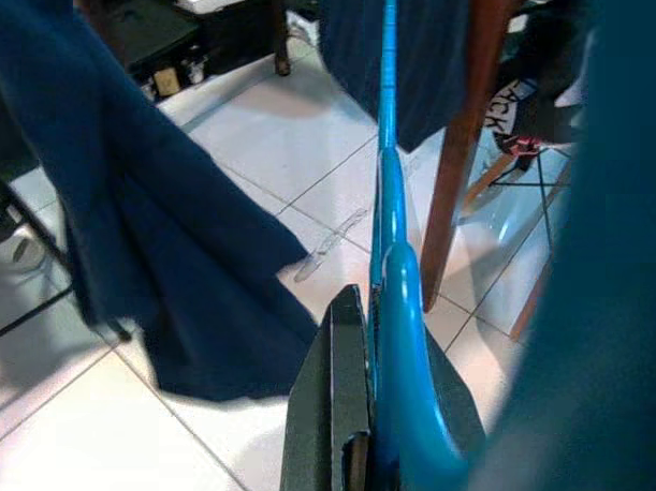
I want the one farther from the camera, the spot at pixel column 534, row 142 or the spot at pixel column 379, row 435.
It would be the spot at pixel column 534, row 142.
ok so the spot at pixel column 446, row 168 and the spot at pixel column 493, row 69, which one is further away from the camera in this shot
The spot at pixel column 446, row 168 is the more distant one.
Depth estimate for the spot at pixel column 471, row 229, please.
Depth: 111.7 centimetres.
